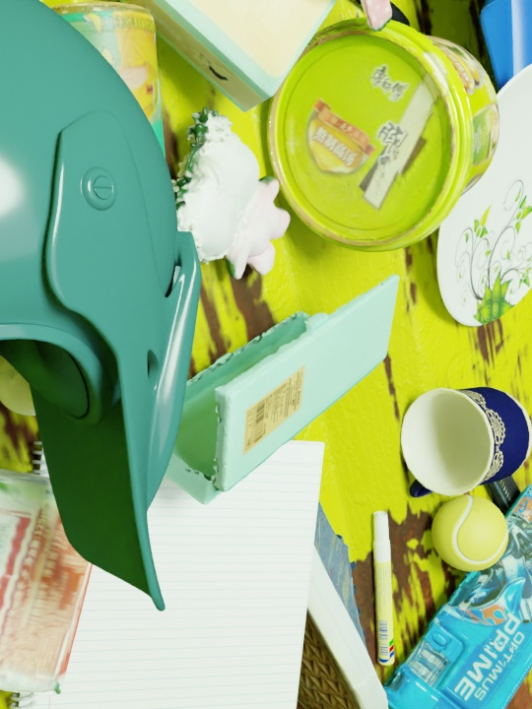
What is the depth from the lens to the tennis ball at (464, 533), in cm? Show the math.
Edge pixels: (469, 494), (469, 572)
Physical size across the line of sight ≈ 6.7 cm
Apparent size = 572 − 494 = 78 px
Focal length ≈ 900 px
Distance from the camera = focal length × physical size / apparent size = 900 × 6.7 / 78 = 77.3 cm
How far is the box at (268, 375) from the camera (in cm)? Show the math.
Edge pixels: (166, 473), (398, 282)
Physical size across the line of sight ≈ 18.2 cm
Apparent size = √((398 − 166)² + (473 − 282)²) = 301 px
Distance from the camera = focal length × physical size / apparent size = 900 × 18.2 / 301 = 54.4 cm
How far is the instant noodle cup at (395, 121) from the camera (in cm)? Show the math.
Edge pixels: (388, 22), (388, 250)
Physical size across the line of sight ≈ 15.2 cm
Apparent size = 250 − 22 = 228 px
Distance from the camera = focal length × physical size / apparent size = 900 × 15.2 / 228 = 60.0 cm
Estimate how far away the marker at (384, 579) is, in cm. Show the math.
Edge pixels: (380, 510), (387, 666)
Physical size across the line of sight ≈ 12.9 cm
Apparent size = √((387 − 380)² + (666 − 510)²) = 156 px
Distance from the camera = focal length × physical size / apparent size = 900 × 12.9 / 156 = 74.4 cm
